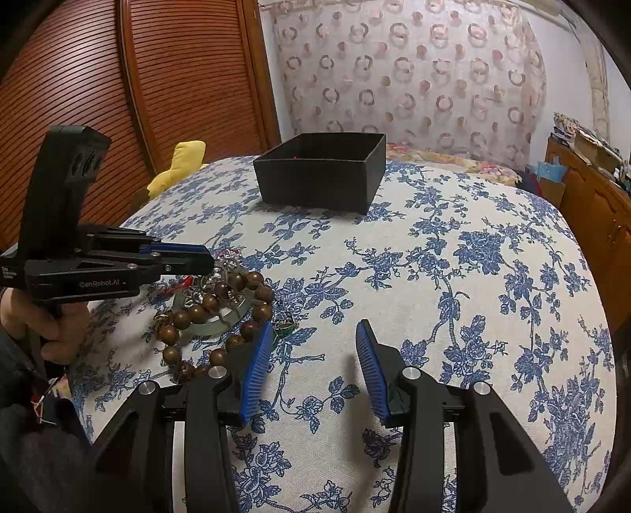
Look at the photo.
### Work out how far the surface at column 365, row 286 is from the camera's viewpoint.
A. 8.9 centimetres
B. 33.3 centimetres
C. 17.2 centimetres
C.

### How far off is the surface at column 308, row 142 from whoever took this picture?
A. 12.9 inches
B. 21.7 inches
A.

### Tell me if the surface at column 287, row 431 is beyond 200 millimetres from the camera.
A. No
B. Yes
A.

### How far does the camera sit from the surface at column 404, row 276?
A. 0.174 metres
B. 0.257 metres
A.

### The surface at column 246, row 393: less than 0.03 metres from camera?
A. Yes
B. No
B.

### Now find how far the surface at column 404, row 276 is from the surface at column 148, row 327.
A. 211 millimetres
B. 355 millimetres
A.

